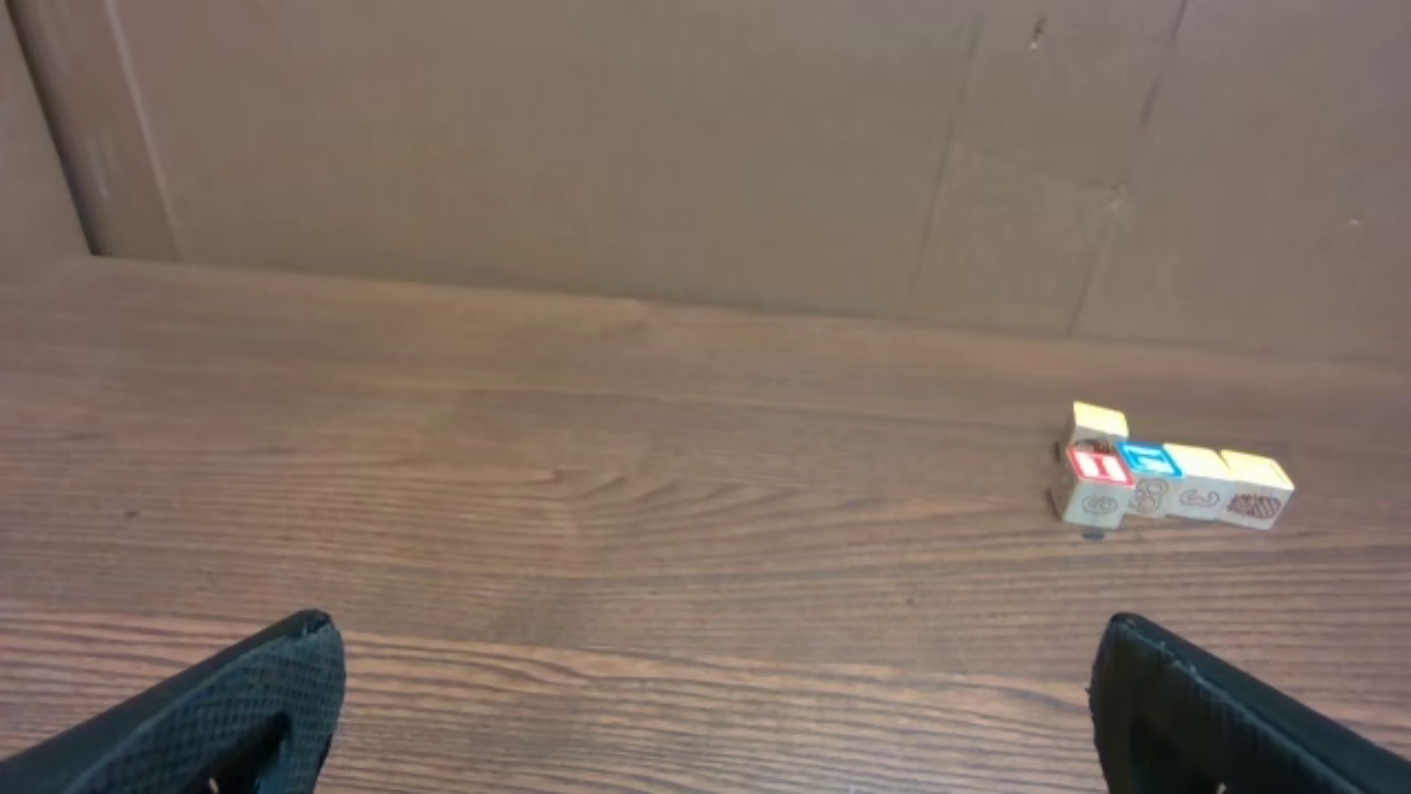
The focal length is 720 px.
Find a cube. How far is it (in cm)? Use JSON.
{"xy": [1262, 495], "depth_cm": 39.4}
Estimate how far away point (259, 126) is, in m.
0.562
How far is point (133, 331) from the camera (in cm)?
49.8
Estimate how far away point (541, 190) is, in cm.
57.7
